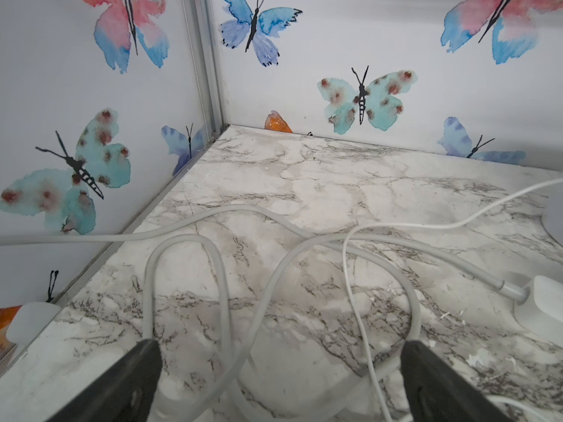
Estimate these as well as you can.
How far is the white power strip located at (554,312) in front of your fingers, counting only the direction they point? Approx. 3.0in
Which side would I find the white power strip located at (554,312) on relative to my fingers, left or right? Right
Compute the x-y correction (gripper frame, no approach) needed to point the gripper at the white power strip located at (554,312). Right by 8.5in, down by 2.7in
